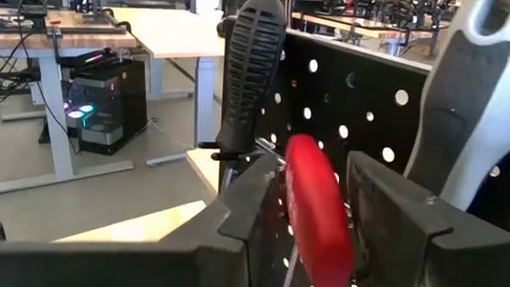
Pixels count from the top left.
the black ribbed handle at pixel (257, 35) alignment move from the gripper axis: 2 cm to the left / 3 cm up
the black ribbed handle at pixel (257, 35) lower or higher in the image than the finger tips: higher
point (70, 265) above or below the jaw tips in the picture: below
